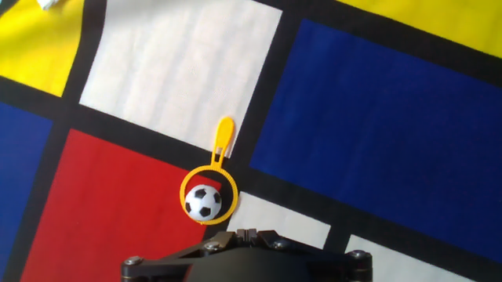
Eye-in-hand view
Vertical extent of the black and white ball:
34 millimetres
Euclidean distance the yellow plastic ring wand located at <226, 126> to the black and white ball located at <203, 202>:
80 millimetres
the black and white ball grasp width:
33 millimetres
